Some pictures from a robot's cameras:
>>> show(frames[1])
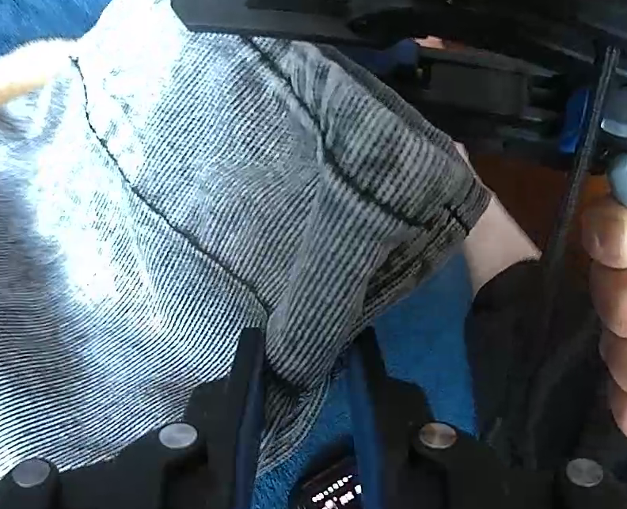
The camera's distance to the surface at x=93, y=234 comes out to 14.4cm.
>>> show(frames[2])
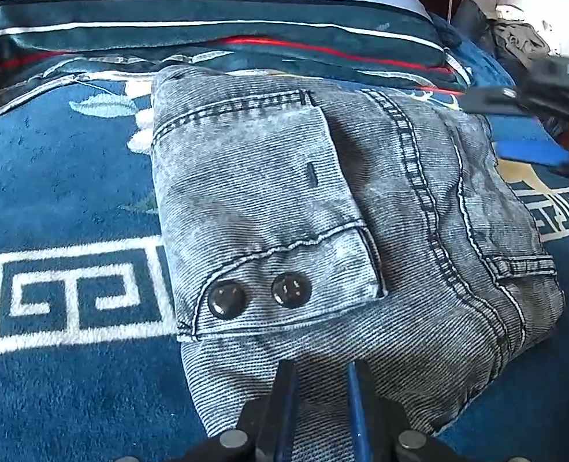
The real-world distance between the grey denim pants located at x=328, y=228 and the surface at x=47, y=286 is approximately 14.2cm.
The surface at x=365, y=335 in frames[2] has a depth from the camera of 12.3cm.
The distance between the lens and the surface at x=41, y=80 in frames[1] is 19.6cm.
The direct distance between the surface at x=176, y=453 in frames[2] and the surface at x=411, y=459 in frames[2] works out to 9.6cm.
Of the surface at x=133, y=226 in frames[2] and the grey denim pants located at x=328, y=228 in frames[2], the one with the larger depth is the surface at x=133, y=226 in frames[2].
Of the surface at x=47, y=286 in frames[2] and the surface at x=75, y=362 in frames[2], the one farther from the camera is the surface at x=47, y=286 in frames[2].
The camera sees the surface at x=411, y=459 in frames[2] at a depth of 6.1cm.
